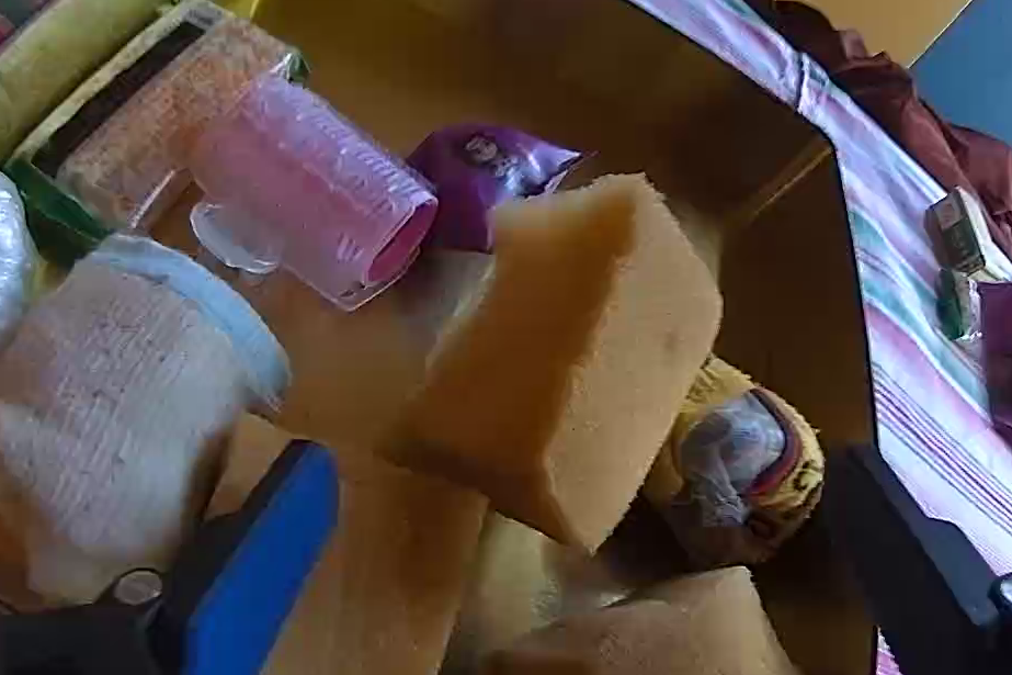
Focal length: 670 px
Which of the purple pouch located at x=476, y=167 or the yellow sponge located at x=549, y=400 could a straight wire from the camera reach only using the longer length?
[a] the yellow sponge
[b] the purple pouch
[b]
To slide the pink cup toward the centre of the photo, which side of it should I push, left or right?
[a] left
[b] right
[a]
If the picture were gradually cropped from its left side, which of the purple pouch or the pink cup would survive longer?
[a] the pink cup
[b] the purple pouch
[b]
Suppose a leash fixed at the camera lets a toy go as far as the yellow sponge at most. Could the toy get to the purple pouch?
[a] no
[b] yes
[a]
